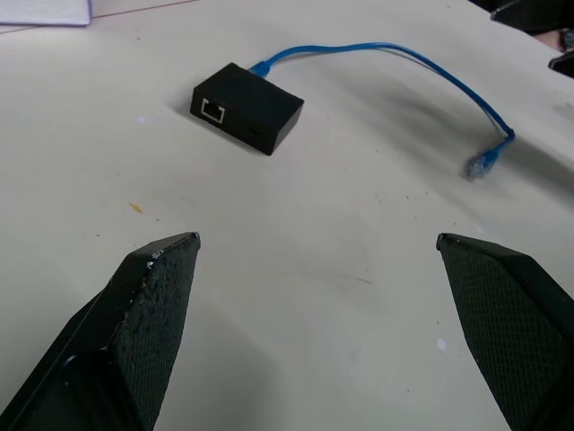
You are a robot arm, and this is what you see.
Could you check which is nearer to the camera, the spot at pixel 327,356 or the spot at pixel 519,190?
The spot at pixel 327,356.

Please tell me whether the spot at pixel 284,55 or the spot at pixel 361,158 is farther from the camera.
The spot at pixel 284,55.

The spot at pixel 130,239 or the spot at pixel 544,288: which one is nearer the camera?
The spot at pixel 544,288.

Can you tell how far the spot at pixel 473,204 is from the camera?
Around 241 mm.

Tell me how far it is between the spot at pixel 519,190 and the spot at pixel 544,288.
Around 246 mm.

